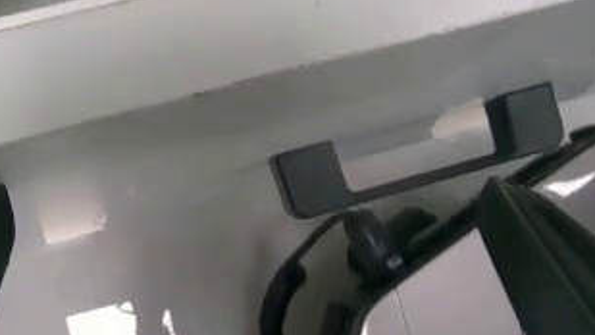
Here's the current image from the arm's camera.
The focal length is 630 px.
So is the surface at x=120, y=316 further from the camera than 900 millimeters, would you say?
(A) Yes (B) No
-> B
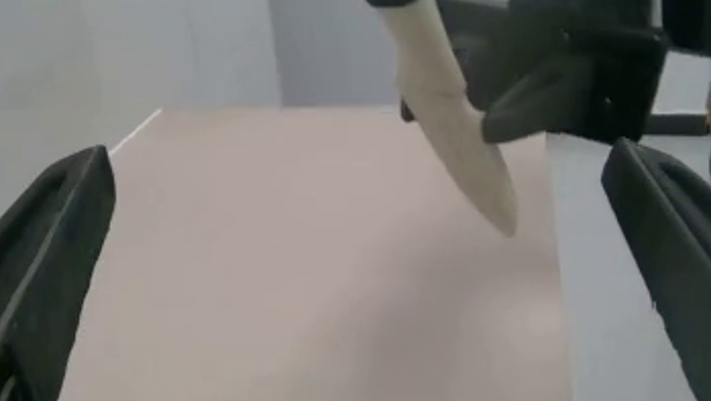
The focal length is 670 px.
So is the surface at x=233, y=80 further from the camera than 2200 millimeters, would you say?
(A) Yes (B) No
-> B
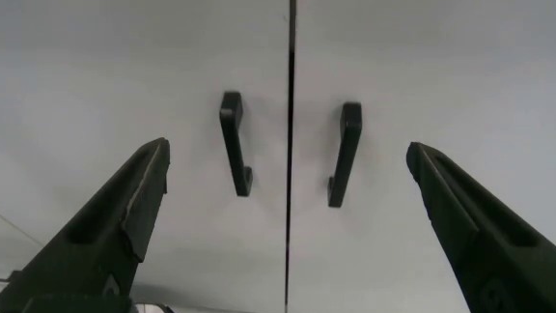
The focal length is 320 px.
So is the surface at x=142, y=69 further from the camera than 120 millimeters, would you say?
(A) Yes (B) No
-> A
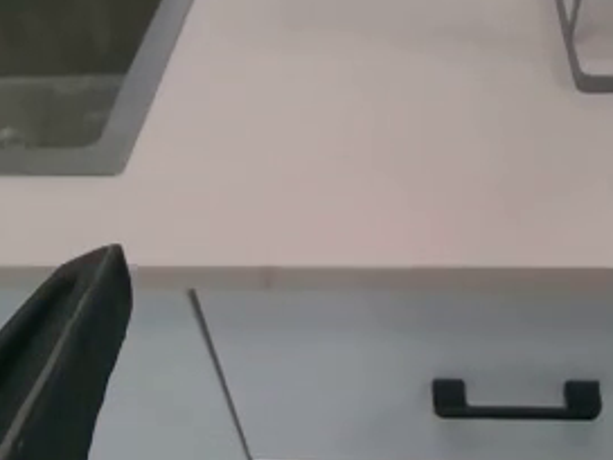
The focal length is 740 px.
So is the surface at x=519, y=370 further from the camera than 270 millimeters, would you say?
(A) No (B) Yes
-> B
